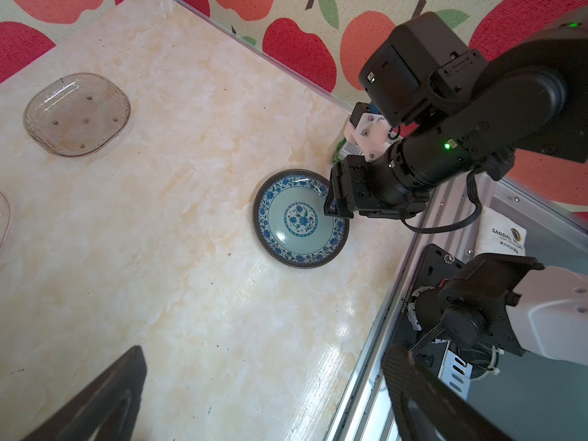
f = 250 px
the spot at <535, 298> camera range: 9.1 inches
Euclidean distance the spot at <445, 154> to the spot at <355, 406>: 11.9 inches
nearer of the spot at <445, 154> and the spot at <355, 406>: the spot at <445, 154>
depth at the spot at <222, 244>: 14.1 inches
